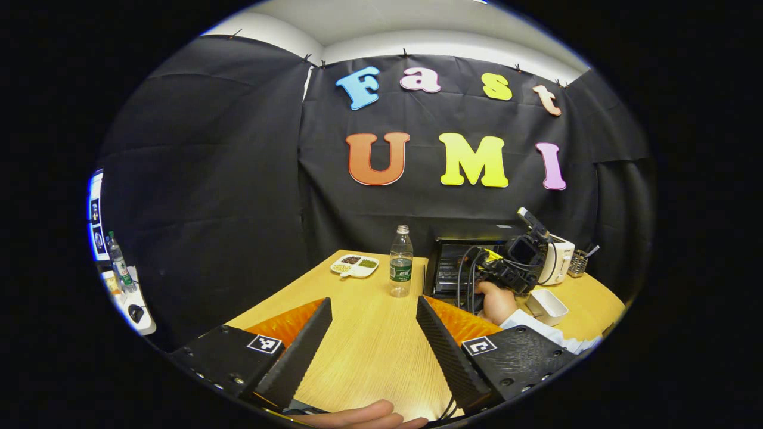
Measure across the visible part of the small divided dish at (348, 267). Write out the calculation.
Actual span ≈ 16.6 cm
Edges: (331, 264), (377, 266)
Span in the image = √((377 - 331)² + (266 - 264)²) = 46 px
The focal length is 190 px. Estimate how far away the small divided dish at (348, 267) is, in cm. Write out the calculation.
Depth = focal length · actual span / span in the image = 190 · 16.6 / 46 = 68.6 cm
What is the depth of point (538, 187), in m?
0.718
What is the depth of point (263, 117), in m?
0.603
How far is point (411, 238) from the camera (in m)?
0.886
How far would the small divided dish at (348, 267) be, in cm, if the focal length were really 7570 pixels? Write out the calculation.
Depth = focal length · actual span / span in the image = 7570 · 16.6 / 46 = 2731.8 cm
